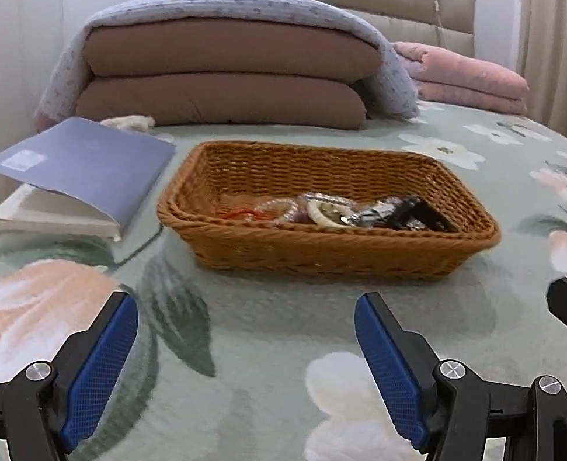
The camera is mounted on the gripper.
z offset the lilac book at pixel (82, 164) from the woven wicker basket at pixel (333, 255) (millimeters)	89
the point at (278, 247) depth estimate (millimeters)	277
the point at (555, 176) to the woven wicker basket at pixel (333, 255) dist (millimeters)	697
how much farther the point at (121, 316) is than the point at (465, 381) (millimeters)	26
